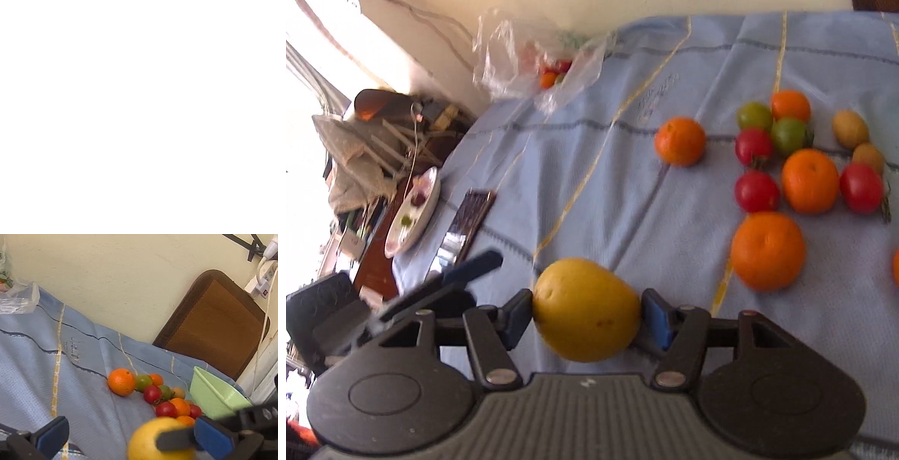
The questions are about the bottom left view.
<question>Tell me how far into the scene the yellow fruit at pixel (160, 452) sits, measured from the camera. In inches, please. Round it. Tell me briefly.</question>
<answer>About 7 inches from the camera.</answer>
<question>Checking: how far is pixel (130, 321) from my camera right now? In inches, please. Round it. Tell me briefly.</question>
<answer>About 24 inches.</answer>
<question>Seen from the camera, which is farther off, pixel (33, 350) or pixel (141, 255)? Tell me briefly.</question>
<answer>Pixel (141, 255) is the more distant one.</answer>
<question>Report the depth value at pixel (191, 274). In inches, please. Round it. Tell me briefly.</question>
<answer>Somewhere near 23 inches.</answer>
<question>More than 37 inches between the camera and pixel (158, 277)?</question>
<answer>Nope.</answer>
